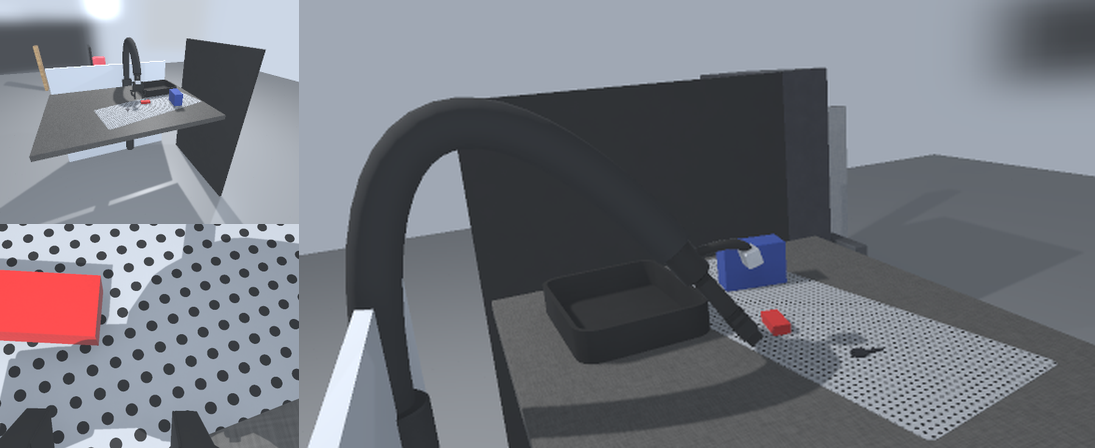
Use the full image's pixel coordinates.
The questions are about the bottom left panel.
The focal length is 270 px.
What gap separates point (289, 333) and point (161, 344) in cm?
5.8

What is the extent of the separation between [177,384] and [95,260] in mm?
69

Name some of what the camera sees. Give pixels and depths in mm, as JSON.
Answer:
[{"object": "block", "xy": [23, 306], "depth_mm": 102}]

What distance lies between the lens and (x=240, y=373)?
0.118 m

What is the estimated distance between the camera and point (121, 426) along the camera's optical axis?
10.8cm

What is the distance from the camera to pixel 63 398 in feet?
0.356

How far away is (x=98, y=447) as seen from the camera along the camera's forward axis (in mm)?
105

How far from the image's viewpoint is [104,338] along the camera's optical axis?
117mm

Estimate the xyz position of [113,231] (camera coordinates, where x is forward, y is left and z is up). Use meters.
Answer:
(0.132, 0.018, 0.052)

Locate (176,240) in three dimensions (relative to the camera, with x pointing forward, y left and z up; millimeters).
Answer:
(134, -13, 47)

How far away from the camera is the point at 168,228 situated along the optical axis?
135mm

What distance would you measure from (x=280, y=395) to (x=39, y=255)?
0.125 m

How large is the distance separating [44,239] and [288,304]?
0.120 meters

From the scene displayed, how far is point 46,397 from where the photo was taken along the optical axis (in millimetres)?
108

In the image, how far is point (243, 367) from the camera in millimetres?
119
